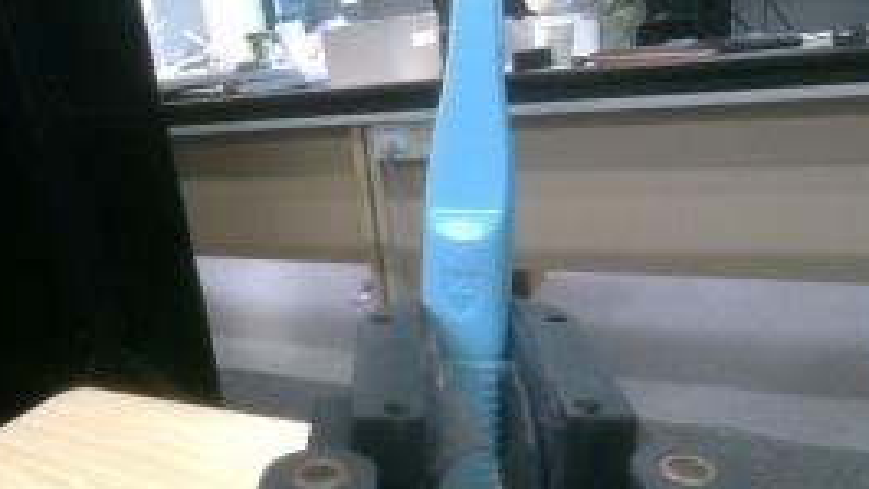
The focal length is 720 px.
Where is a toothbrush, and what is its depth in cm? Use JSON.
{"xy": [467, 241], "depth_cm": 9.4}
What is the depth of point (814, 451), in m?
1.483
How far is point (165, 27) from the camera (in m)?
3.086
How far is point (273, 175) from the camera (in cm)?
177.3
